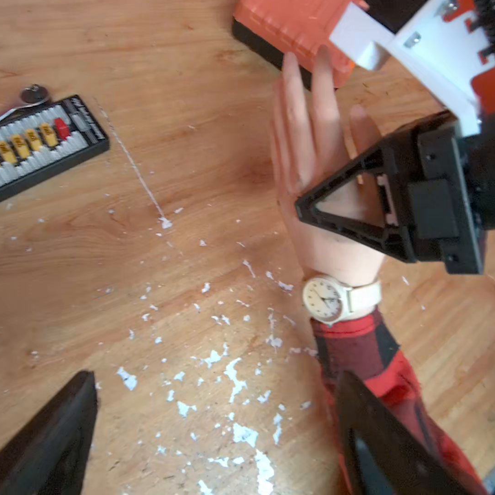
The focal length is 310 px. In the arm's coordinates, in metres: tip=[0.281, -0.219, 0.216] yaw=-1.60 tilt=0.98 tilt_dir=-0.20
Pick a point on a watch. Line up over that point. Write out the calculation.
Watch: at (323, 299)
Where the gripper would land: (154, 387)
Gap right in the picture: about 0.117 m
Gap up in the picture: about 0.057 m
Picture right, in the arm's axes = (cos(yaw), sin(yaw)) = (cos(-1.60), sin(-1.60)) = (-0.029, -1.000)
Picture up, in the arm's axes = (-sin(yaw), cos(yaw)) = (1.000, -0.029)
Move = gap right * picture right + gap up * picture up = 0.117 * (-0.029, -1.000) + 0.057 * (1.000, -0.029) = (0.054, -0.119) m
Goal = tip + move = (0.281, -0.219) + (0.054, -0.119) = (0.335, -0.338) m
Distance to move = sqrt(0.054^2 + (-0.119)^2) = 0.131 m
Lined up before the move (within 0.02 m)? 0.131 >= 0.02, so no
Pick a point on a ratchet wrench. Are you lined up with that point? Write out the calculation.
Ratchet wrench: at (7, 115)
Where the gripper would land: (154, 387)
Gap right in the picture: about -0.177 m
Gap up in the picture: about 0.236 m
Picture right, in the arm's axes = (cos(yaw), sin(yaw)) = (cos(-1.60), sin(-1.60)) = (-0.029, -1.000)
Picture up, in the arm's axes = (-sin(yaw), cos(yaw)) = (1.000, -0.029)
Move = gap right * picture right + gap up * picture up = -0.177 * (-0.029, -1.000) + 0.236 * (1.000, -0.029) = (0.241, 0.170) m
Goal = tip + move = (0.281, -0.219) + (0.241, 0.170) = (0.522, -0.049) m
Distance to move = sqrt(0.241^2 + 0.170^2) = 0.295 m
Lined up (within 0.02 m)? 0.295 >= 0.02, so no
